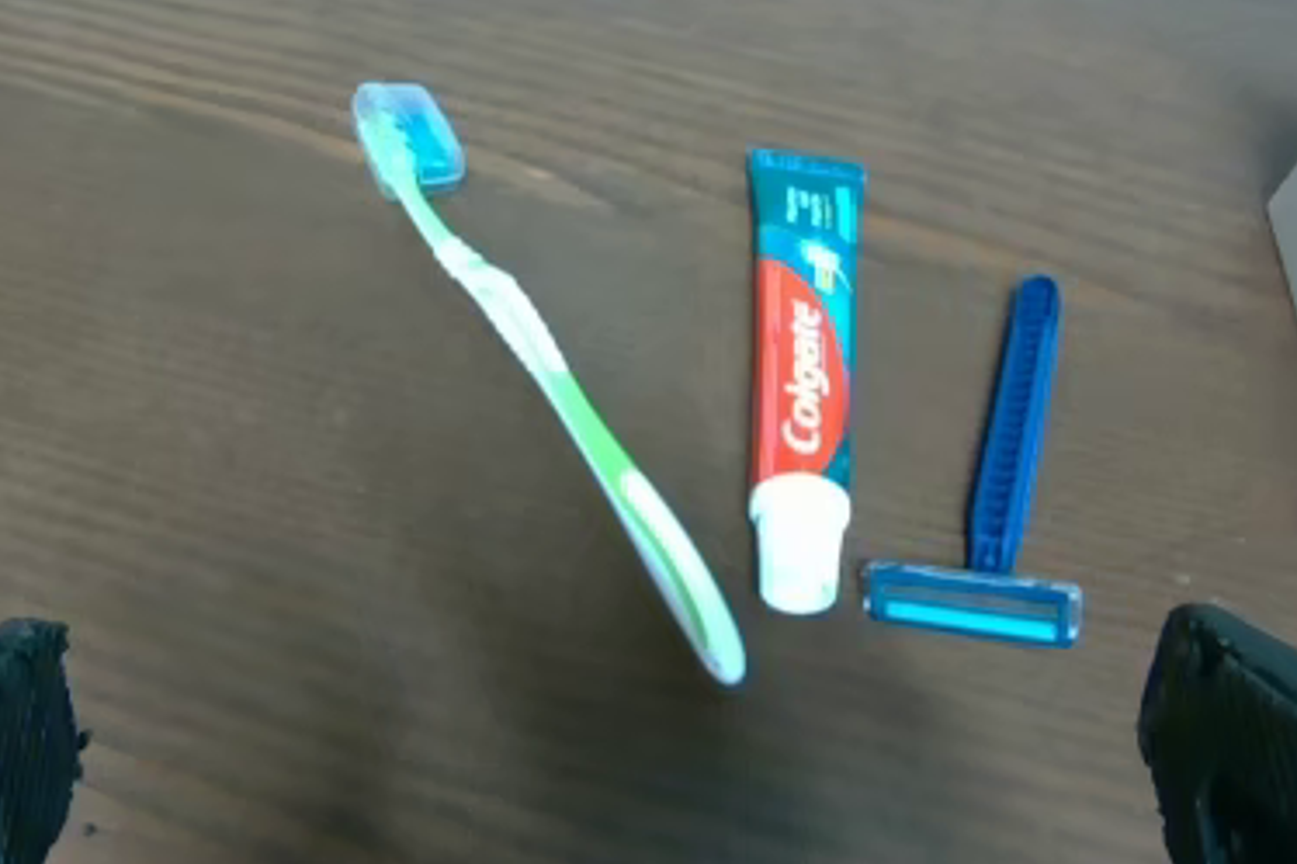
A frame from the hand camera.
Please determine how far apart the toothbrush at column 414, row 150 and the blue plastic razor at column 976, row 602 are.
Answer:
Around 18.5cm, point to point.
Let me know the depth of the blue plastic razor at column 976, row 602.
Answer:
About 24.2cm from the camera.
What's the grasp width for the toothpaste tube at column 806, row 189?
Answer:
Somewhere near 2.1cm.
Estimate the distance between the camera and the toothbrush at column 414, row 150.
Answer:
Depth: 31.7cm.
